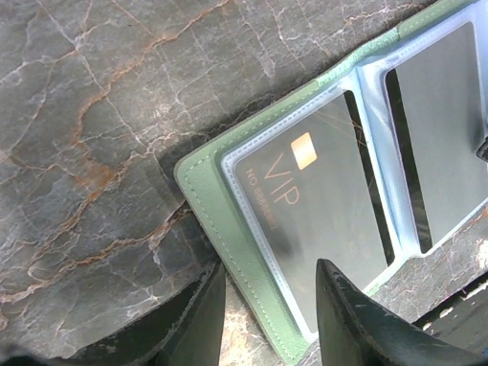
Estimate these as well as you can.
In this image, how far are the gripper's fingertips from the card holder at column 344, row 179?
Roughly 46 millimetres
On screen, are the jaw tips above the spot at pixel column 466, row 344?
Yes
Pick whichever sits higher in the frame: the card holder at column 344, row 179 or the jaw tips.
The card holder at column 344, row 179
